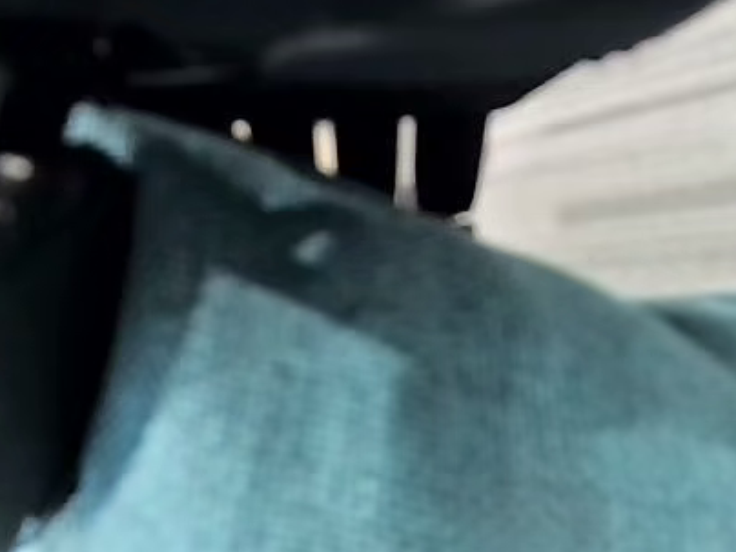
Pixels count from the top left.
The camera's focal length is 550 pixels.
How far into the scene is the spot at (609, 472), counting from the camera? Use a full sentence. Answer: The depth of the spot at (609, 472) is 83 millimetres.
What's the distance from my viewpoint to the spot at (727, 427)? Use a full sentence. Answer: The scene depth at the spot at (727, 427) is 91 millimetres.
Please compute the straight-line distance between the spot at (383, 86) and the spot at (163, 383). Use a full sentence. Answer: The actual distance between the spot at (383, 86) and the spot at (163, 383) is close to 49 millimetres.
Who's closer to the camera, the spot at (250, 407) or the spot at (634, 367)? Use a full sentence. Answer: Out of the spot at (250, 407) and the spot at (634, 367), closest to the camera is the spot at (250, 407).
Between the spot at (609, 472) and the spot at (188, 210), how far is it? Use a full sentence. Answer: The segment joining the spot at (188, 210) and the spot at (609, 472) has a length of 71 millimetres.
